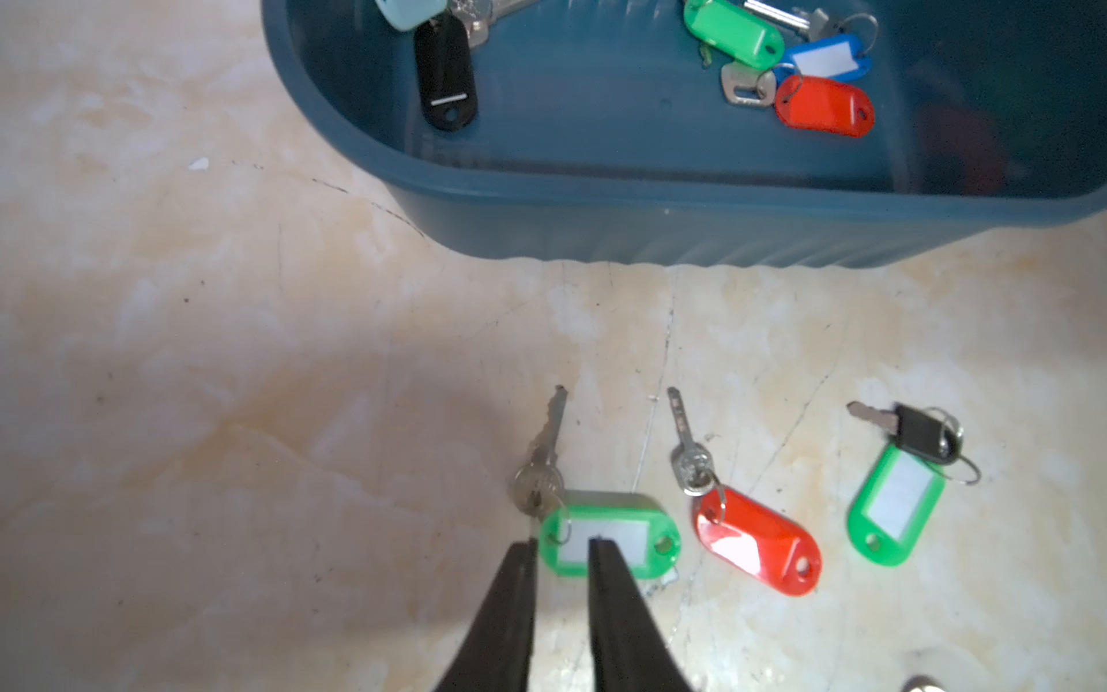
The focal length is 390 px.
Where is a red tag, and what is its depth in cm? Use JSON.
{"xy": [759, 541], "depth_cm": 13.9}
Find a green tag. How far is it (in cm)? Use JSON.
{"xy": [897, 498], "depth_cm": 14.8}
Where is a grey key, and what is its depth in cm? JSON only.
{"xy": [693, 465], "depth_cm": 14.3}
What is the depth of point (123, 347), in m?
0.131
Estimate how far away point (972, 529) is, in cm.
15.1
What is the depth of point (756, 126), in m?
0.173
